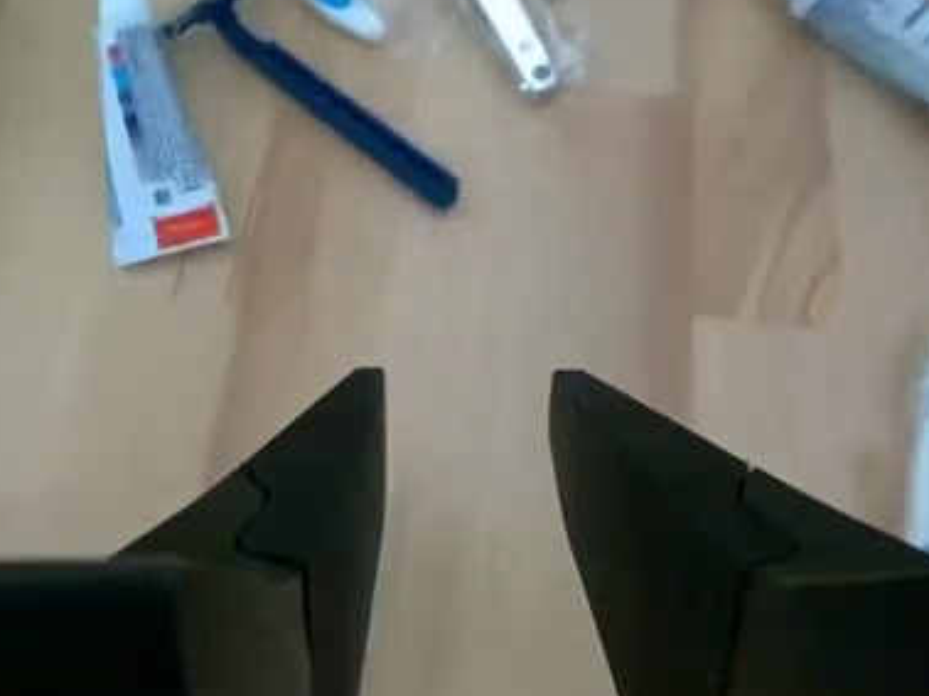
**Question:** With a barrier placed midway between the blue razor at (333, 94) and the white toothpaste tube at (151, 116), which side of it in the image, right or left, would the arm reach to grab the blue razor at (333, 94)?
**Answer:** Right.

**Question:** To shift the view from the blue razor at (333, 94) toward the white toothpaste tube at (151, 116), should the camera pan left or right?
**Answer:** Left.

